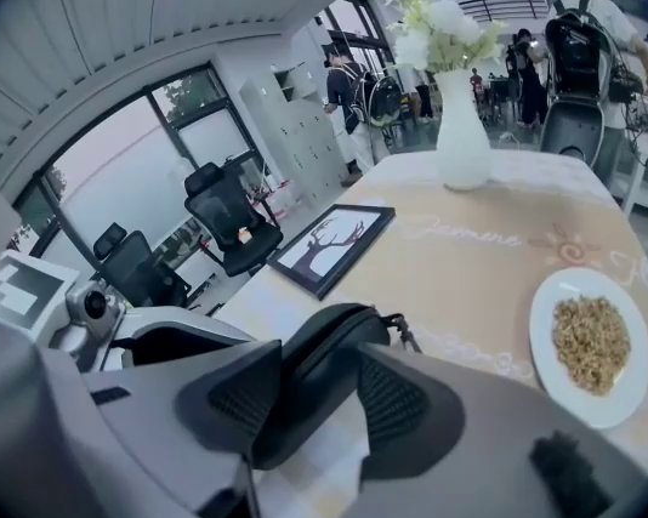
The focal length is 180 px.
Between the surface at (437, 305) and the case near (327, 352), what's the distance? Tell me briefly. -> My estimate is 0.124 m.
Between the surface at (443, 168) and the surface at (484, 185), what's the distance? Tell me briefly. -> My estimate is 0.087 m.
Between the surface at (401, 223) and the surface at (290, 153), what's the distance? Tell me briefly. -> My estimate is 2.193 m.
